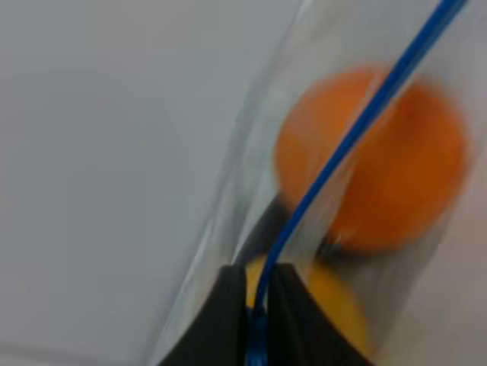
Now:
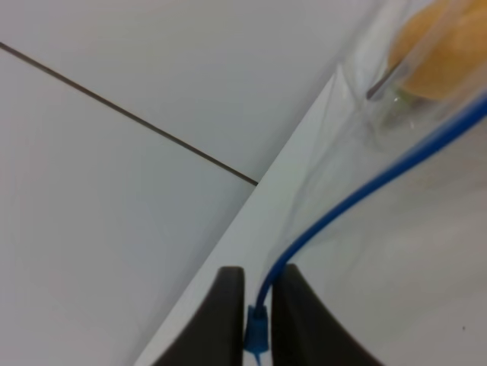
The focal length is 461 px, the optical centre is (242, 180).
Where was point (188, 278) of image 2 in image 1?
out of view
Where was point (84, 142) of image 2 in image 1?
out of view
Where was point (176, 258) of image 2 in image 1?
out of view
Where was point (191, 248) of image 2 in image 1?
out of view
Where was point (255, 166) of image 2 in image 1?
out of view
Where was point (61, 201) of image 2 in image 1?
out of view
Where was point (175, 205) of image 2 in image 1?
out of view
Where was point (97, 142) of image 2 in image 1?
out of view
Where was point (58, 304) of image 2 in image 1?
out of view
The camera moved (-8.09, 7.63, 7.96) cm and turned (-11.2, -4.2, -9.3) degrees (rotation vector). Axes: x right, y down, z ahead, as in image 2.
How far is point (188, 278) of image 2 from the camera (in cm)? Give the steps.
Same point in image 1: out of view, so can't triangulate
Depth ≈ 28.6 cm
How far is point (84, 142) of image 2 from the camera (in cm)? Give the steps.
Same point in image 1: out of view, so can't triangulate
Depth ≈ 29.1 cm
